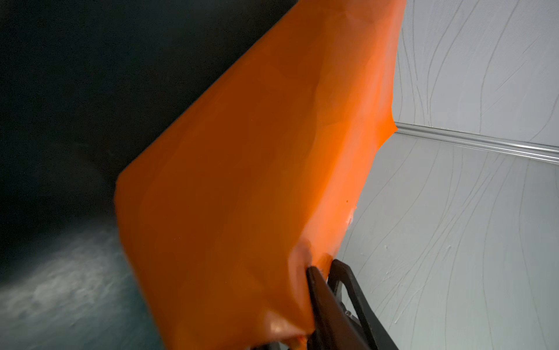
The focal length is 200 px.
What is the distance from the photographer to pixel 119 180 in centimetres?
8.0

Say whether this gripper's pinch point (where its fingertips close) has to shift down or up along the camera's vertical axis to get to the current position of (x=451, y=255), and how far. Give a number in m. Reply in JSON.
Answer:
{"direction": "down", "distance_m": 0.184}

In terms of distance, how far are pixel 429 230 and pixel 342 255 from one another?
278mm

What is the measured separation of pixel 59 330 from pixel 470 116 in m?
0.83

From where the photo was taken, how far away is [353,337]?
5.8cm

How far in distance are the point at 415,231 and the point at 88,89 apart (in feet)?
2.56

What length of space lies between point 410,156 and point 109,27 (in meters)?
0.81

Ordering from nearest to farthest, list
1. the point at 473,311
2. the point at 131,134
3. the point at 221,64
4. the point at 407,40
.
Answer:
the point at 131,134 < the point at 221,64 < the point at 407,40 < the point at 473,311

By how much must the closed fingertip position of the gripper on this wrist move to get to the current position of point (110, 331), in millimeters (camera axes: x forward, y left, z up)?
(1, 82, -24)

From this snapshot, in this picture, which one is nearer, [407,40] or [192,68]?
[192,68]

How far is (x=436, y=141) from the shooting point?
671 mm

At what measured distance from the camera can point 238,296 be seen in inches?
2.48

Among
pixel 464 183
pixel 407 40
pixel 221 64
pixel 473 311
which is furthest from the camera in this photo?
pixel 464 183

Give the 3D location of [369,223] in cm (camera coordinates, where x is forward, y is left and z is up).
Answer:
(67.2, -31.8, -16.9)

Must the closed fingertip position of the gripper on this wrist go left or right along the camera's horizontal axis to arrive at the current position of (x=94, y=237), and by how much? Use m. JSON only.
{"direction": "left", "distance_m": 0.076}

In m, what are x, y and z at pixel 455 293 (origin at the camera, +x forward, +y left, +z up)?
(0.551, -0.504, -0.326)

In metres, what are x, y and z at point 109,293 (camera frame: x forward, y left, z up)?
(0.091, 0.079, -0.054)

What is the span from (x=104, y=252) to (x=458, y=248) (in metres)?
0.80

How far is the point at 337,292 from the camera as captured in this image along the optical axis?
14.7cm

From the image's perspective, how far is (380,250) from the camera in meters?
0.64

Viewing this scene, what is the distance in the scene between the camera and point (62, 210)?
7.0cm

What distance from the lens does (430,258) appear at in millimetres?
592

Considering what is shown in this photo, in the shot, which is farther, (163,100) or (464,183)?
(464,183)

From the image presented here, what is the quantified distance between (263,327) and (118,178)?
7.8 centimetres

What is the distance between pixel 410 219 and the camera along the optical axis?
2.085 feet

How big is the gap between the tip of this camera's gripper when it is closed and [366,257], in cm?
66.7

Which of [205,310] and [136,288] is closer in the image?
[205,310]
